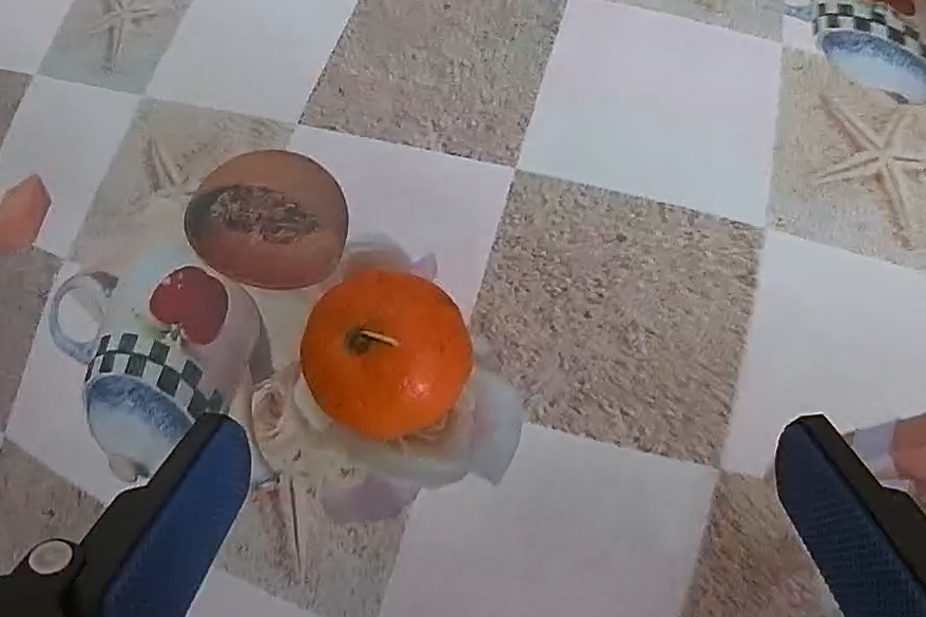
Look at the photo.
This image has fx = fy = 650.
Q: The orange near column 385, row 343: how wide?
A: 3.6cm.
Q: What's the depth of the orange near column 385, row 343 in this frame?
A: 12.5cm.
